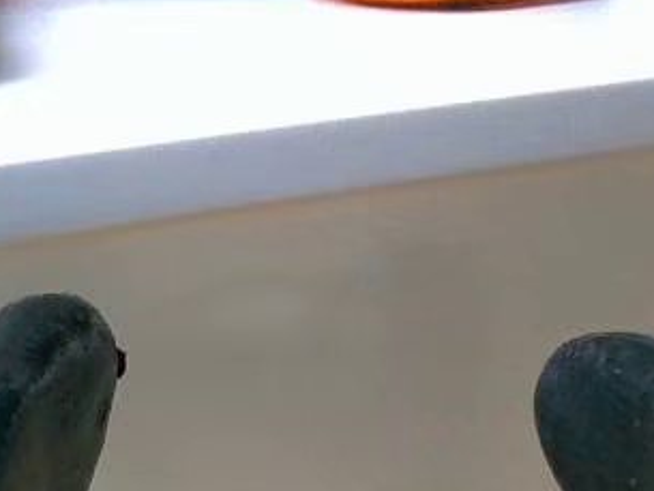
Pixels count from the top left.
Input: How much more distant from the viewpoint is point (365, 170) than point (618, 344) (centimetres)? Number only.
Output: 27.6
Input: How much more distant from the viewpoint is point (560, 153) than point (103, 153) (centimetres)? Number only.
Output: 5.8
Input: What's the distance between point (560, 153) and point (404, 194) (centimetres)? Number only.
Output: 7.1
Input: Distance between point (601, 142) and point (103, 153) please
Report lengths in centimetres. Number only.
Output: 21.8
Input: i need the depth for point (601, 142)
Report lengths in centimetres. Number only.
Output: 40.1
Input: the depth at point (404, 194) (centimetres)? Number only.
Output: 39.2
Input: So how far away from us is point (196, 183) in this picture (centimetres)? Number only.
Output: 35.2
